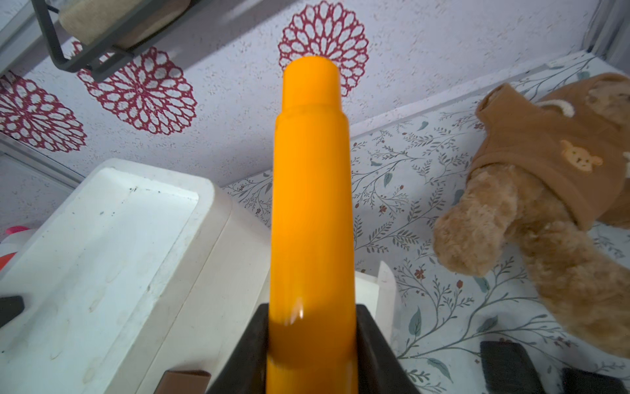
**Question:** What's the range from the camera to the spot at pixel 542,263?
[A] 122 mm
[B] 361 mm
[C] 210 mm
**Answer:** [C] 210 mm

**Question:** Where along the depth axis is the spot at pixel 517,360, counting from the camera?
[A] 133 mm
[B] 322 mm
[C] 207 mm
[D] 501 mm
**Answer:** [C] 207 mm

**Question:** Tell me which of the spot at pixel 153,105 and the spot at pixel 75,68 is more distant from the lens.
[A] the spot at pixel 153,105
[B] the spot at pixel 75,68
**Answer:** [A] the spot at pixel 153,105

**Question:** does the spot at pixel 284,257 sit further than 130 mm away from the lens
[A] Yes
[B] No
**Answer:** [B] No

